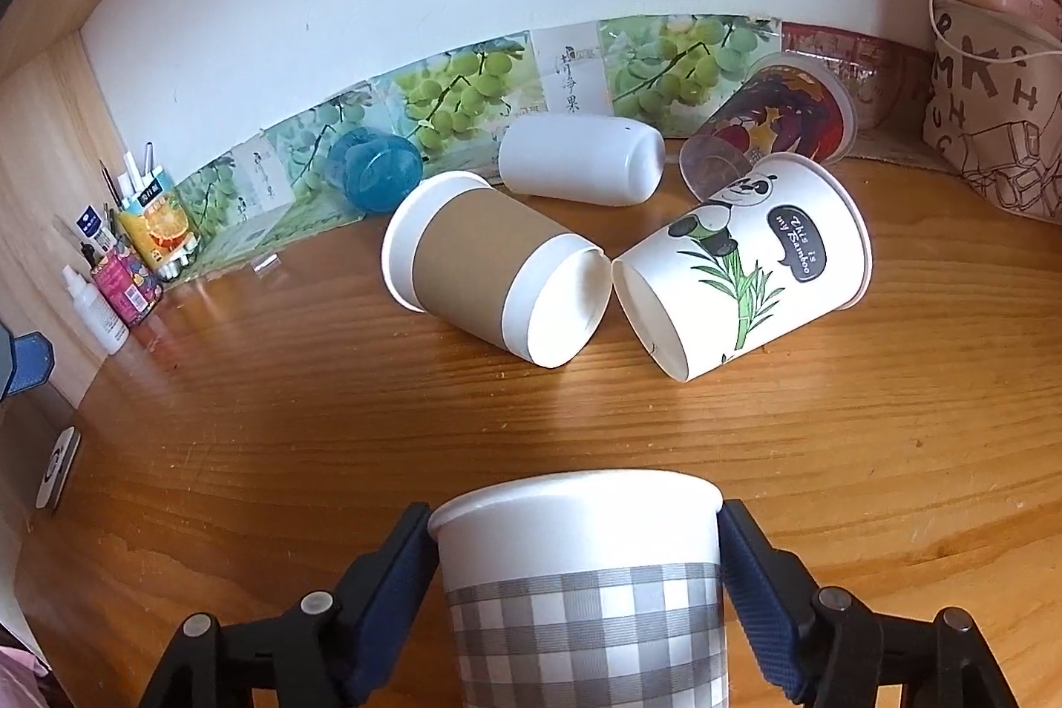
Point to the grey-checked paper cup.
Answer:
(x=582, y=643)
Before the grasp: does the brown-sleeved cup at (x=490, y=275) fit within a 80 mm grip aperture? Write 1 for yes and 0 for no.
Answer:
1
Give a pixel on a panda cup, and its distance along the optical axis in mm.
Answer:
(x=749, y=266), 137 mm
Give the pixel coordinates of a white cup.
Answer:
(x=579, y=157)
